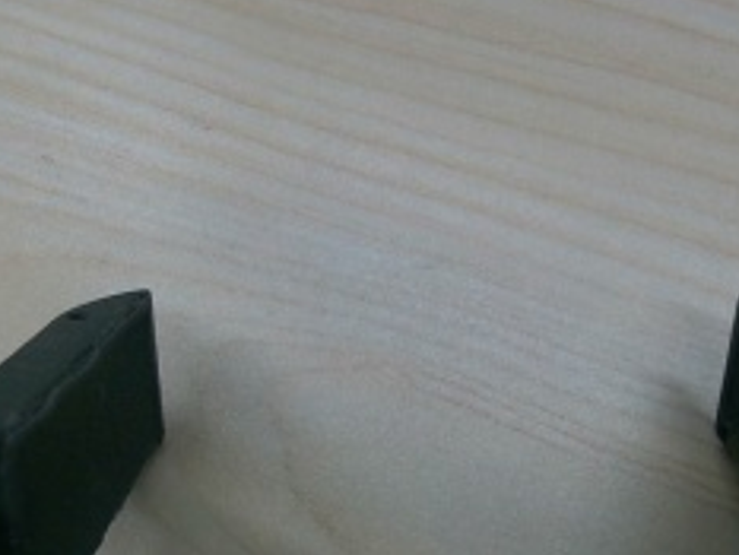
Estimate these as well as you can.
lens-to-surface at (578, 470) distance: 3.8 inches
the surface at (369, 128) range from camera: 5.0 inches
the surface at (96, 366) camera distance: 2.8 inches
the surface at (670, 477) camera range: 3.8 inches
